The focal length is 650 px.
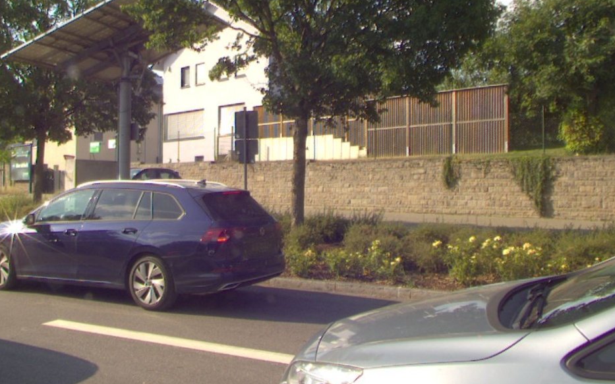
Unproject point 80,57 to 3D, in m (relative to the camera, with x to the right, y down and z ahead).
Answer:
(-5.33, -3.04, 14.55)

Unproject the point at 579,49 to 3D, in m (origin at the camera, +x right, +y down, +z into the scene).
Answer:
(7.99, -4.09, 20.48)

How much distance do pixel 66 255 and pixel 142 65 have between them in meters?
9.77

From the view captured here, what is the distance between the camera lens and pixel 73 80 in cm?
1761

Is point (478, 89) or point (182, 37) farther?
point (478, 89)

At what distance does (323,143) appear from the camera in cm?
3143

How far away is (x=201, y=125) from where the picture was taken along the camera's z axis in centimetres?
4109

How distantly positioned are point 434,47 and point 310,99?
2.28 m

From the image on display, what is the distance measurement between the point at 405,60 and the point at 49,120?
11361mm

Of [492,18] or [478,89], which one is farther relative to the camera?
[478,89]

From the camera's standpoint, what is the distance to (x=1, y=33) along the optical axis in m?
16.9

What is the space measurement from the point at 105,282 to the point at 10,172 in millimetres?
47874

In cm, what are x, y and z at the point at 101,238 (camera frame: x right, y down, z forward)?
(-247, 53, 754)

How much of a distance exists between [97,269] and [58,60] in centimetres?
879

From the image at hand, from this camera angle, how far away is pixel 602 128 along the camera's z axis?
22622mm

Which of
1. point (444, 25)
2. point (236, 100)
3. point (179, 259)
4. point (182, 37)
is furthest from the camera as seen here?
point (236, 100)

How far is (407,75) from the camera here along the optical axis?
11.2 meters

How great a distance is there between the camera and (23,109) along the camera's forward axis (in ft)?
57.3

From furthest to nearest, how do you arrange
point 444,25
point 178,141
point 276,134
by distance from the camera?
point 178,141 → point 276,134 → point 444,25

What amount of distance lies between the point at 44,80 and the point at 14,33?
1.64m

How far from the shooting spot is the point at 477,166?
23724mm

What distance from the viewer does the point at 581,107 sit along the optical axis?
23.2 meters

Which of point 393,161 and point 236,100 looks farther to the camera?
point 236,100
